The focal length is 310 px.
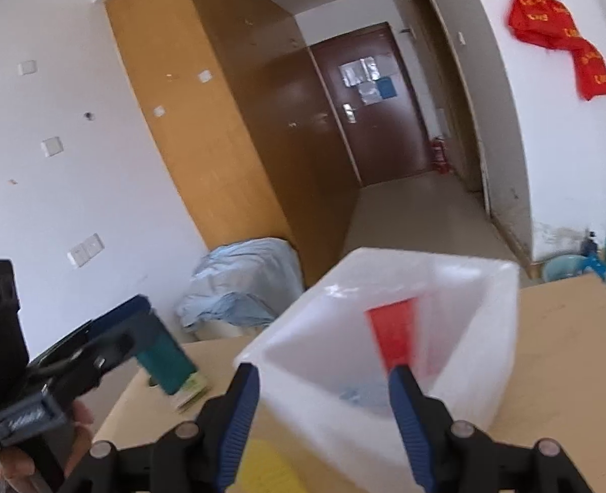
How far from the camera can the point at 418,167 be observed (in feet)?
12.08

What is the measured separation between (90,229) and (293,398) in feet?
4.57

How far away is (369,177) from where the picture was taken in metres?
3.92

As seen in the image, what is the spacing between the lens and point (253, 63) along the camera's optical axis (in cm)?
174.8

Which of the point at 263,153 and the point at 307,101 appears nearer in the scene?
the point at 263,153

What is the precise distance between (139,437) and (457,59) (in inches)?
92.55

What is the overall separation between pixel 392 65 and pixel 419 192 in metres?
1.65

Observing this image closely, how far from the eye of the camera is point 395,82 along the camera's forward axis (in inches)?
129.18

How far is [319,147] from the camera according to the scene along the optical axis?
8.669 feet

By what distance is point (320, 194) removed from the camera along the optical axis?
2.35 metres

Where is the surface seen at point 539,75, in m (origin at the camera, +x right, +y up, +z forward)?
(0.986, 0.804, 0.895)

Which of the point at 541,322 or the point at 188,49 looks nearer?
the point at 541,322

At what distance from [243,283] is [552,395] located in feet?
4.28

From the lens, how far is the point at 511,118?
1.10 metres

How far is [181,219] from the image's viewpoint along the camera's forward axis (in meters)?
1.75

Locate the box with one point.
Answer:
(365,444)

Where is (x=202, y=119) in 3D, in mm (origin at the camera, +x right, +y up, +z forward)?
(-544, 702, 1522)

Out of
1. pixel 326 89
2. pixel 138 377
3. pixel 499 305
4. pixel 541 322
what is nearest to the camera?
pixel 499 305
